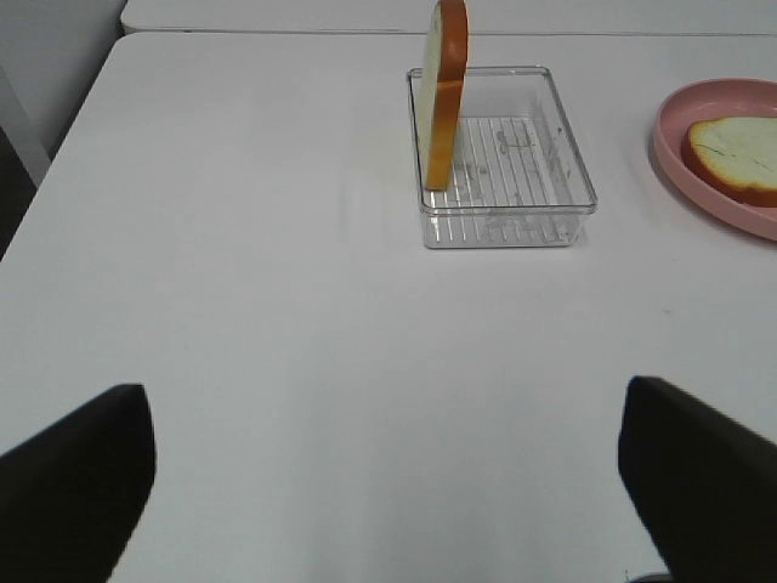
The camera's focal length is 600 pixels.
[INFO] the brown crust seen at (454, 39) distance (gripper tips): 0.378 meters
